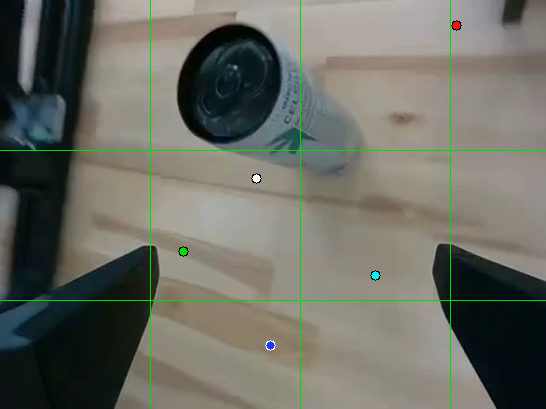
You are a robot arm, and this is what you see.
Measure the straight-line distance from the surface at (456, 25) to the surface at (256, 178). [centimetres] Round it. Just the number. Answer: 19
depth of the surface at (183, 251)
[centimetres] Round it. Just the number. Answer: 36
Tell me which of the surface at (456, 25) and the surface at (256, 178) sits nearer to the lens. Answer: surface at (456, 25)
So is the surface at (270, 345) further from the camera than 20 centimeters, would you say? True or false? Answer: true
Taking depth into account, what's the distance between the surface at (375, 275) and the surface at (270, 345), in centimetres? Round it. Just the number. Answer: 11
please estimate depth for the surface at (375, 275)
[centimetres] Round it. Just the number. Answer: 28
